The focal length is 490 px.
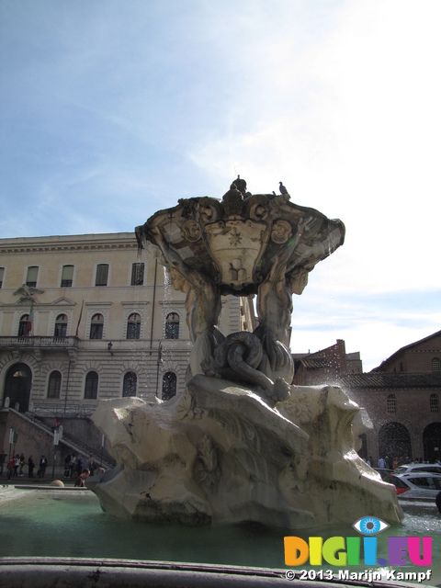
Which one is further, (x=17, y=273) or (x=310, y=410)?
(x=17, y=273)

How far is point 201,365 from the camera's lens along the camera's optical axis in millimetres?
5785

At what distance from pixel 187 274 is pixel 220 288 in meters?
0.57

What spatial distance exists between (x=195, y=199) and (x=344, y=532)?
4048 mm

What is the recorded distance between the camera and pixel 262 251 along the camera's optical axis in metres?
6.31

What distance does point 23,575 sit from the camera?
2281 millimetres

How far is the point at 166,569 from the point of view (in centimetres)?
236

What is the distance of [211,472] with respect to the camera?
197 inches

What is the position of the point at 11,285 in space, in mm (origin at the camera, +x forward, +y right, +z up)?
(39688, -16819, 702)

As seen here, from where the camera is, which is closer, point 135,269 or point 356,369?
point 135,269

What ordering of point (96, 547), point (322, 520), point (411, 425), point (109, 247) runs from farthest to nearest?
point (109, 247)
point (411, 425)
point (322, 520)
point (96, 547)

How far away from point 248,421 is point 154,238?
3.17 m

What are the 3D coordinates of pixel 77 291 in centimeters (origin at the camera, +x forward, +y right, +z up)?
(3859, -1118, 18)

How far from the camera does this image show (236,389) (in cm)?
477

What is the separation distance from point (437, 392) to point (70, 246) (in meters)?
29.4

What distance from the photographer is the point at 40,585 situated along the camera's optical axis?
2.26m

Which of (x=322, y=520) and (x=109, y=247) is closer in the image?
(x=322, y=520)

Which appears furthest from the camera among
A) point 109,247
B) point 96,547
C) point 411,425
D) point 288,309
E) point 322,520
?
point 109,247

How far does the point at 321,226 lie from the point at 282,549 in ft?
13.0

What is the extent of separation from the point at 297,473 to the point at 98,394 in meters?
31.4

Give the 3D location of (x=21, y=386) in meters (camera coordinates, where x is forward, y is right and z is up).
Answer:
(35.62, -14.37, -6.67)

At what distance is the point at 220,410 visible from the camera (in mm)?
4629

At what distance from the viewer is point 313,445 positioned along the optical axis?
5.04 m
